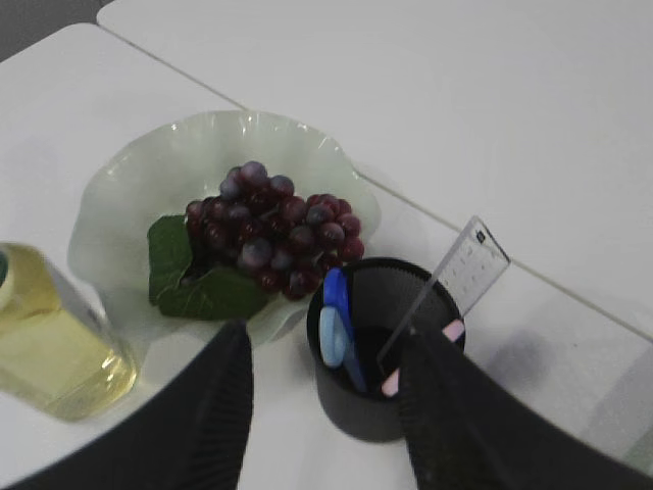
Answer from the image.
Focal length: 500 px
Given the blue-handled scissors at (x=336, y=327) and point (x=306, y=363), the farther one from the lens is point (x=306, y=363).
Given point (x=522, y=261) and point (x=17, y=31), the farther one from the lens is point (x=17, y=31).
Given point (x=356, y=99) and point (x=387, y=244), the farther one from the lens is point (x=356, y=99).
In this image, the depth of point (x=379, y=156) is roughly 18 in.
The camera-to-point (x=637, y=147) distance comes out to 18 in.
